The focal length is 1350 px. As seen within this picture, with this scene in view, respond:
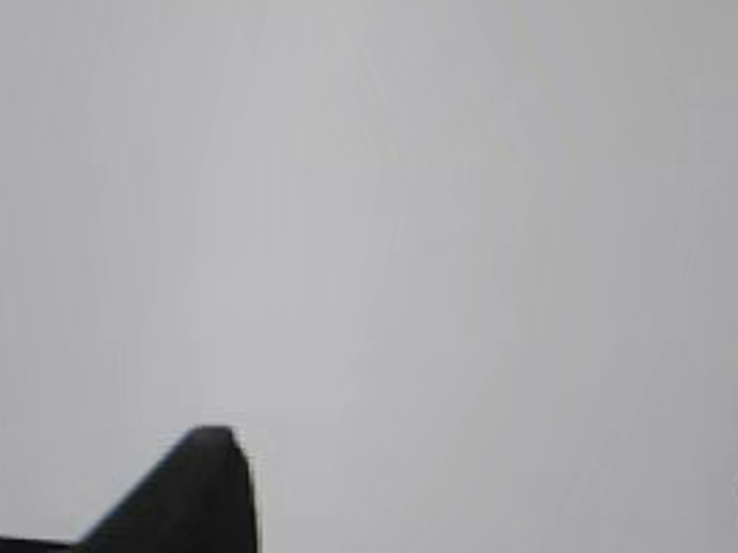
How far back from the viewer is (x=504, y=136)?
38.6 centimetres

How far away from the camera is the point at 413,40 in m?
0.39

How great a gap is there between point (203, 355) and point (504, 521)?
99 millimetres

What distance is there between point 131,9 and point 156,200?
57 mm

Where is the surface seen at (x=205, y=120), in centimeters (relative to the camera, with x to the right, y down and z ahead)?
(-4.7, -4.6, 40.2)

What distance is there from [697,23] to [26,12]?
197mm

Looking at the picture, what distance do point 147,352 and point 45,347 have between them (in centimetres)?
3.0

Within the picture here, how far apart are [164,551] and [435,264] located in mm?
293

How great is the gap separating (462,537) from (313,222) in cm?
9.9

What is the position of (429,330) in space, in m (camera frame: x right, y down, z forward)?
(0.017, 0.015, 0.387)

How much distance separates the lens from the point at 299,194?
396mm

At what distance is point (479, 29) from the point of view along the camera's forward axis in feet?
1.27

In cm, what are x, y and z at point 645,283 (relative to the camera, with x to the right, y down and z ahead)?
(7.8, 0.2, 37.6)

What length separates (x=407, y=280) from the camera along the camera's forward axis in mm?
389

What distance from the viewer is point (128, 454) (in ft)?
1.32

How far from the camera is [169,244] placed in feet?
1.32

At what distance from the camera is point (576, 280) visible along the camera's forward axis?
1.247 ft

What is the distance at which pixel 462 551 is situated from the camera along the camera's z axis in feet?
1.26
